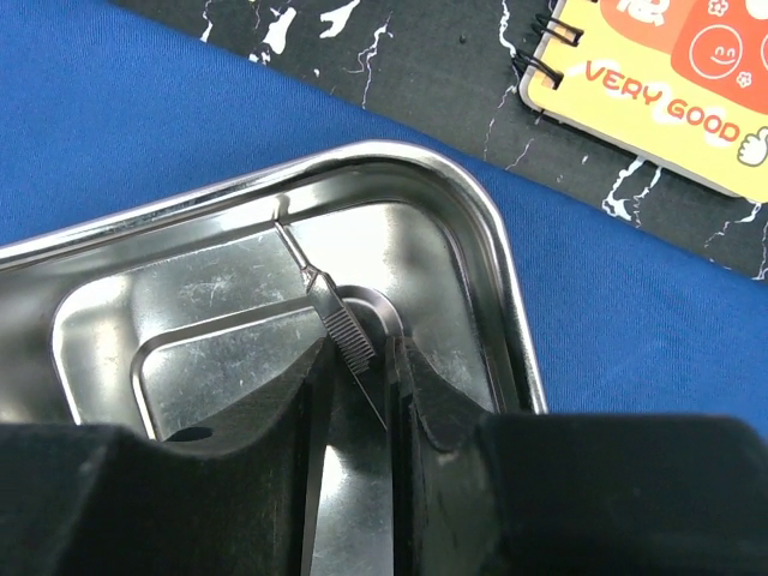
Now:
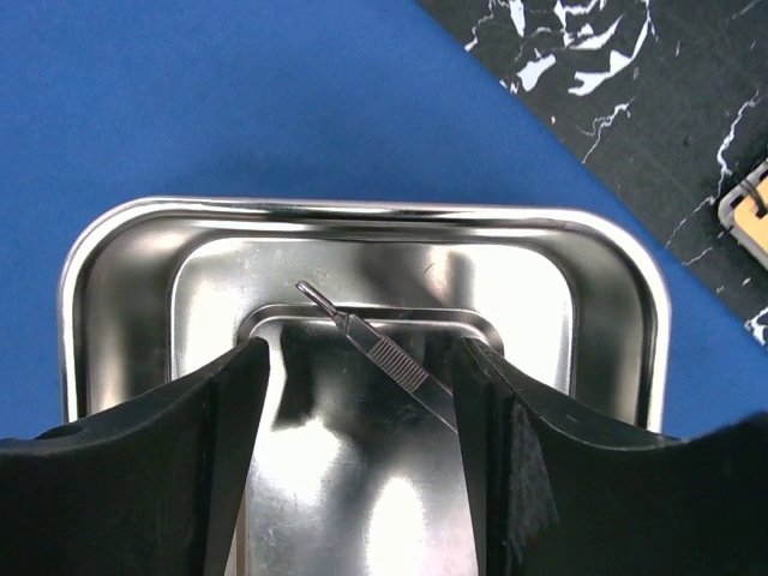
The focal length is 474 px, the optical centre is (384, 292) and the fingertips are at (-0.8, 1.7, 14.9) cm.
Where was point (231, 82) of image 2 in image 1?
out of view
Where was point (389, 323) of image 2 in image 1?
[270, 321]
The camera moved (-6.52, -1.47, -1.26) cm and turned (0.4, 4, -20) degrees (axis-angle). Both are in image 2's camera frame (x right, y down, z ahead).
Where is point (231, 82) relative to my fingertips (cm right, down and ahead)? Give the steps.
In image 1: out of view, so can't triangulate
Depth by eye ≈ 15.8 cm
Right of the camera = (x - centre x) * depth / focal length = (231 - 384) * 15.8 / 474 = -5.1 cm
Down from the camera = (y - centre y) * depth / focal length = (82 - 292) * 15.8 / 474 = -7.0 cm
Offset = (right, down, depth) - fingertips = (-5.1, -7.0, 15.8) - (-0.8, 1.7, 14.9) = (-4.3, -8.7, 0.9) cm
Is that point where the fingertips would close? no
